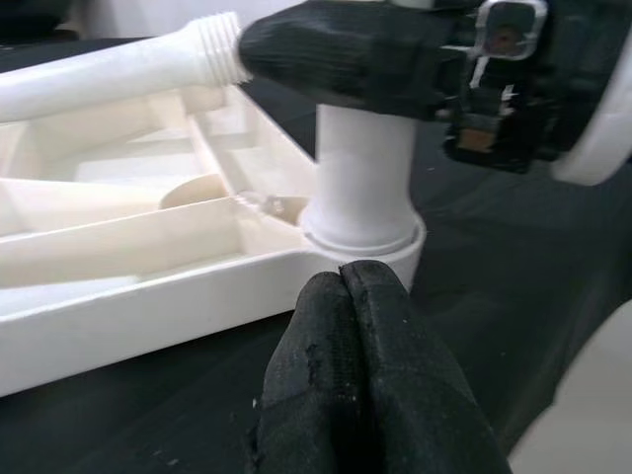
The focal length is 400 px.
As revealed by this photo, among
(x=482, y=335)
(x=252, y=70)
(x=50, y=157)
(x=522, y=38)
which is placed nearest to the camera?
(x=522, y=38)

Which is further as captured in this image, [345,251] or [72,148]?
[72,148]

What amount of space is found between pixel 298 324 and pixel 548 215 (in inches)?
9.50

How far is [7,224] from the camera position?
0.221m

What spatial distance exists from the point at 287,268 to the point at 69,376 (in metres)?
0.094

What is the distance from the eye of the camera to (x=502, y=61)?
10.5cm

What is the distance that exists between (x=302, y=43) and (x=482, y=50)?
0.165 feet

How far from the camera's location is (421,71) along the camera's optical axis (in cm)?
11.3

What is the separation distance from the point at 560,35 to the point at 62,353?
18.4 centimetres

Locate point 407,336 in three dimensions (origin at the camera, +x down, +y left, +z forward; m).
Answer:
(0.016, -0.014, 0.065)

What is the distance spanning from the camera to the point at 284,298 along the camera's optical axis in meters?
0.172

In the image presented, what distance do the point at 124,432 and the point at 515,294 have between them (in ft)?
0.588

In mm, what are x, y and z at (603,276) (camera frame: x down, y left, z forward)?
(20, -153, 218)

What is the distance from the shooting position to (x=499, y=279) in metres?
0.207

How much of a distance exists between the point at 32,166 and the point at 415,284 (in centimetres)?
26.6

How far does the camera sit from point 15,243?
0.551 ft

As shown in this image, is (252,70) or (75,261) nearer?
(252,70)

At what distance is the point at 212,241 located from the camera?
0.200 meters

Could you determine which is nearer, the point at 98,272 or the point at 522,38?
the point at 522,38

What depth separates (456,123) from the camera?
0.391ft

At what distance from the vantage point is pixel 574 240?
0.787 feet

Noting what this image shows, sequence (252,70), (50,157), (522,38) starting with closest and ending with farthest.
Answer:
(522,38), (252,70), (50,157)

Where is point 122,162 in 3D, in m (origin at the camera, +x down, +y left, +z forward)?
(-0.059, 0.153, 0.310)
